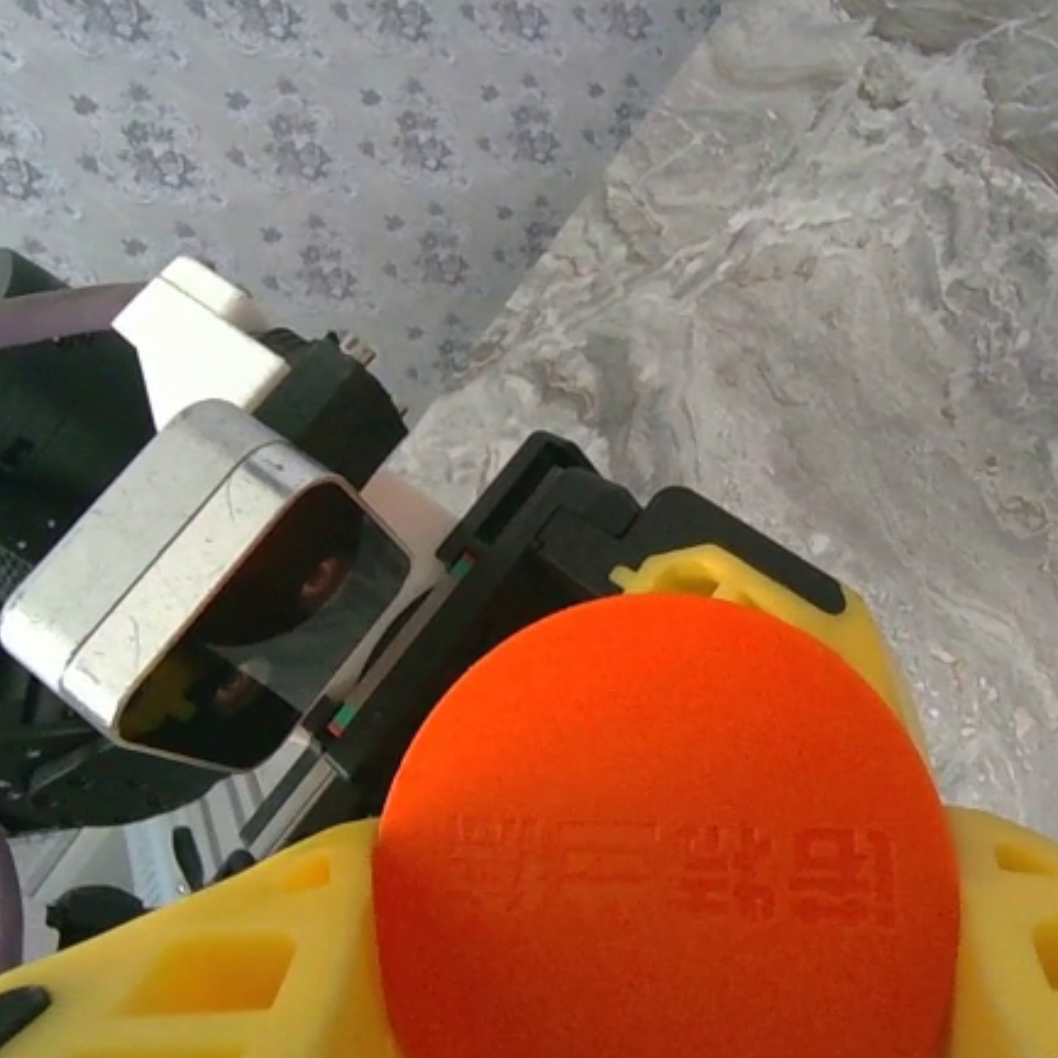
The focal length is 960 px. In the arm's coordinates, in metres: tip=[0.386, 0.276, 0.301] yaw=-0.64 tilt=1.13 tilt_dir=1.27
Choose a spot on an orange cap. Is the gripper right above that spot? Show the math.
Orange cap: pixel (663, 858)
Going straight down, the gripper lands at: (659, 877)
Error right in the picture ≈ 0.010 m
Error up in the picture ≈ -0.002 m
Picture right, in the arm's axes = (cos(yaw), sin(yaw)) = (cos(-0.64), sin(-0.64)) = (0.802, -0.597)
Picture up, in the arm's axes = (-sin(yaw), cos(yaw)) = (0.597, 0.802)
Move = error right * picture right + error up * picture up = 0.010 * (0.802, -0.597) + (-0.002) * (0.597, 0.802) = (0.007, -0.008) m
New position = tip + move = (0.386, 0.276) + (0.007, -0.008) = (0.393, 0.268) m
Length of the move = sqrt(0.007^2 + (-0.008)^2) = 0.011 m
Lined up (within 0.02 m)? 0.011 < 0.02, so yes
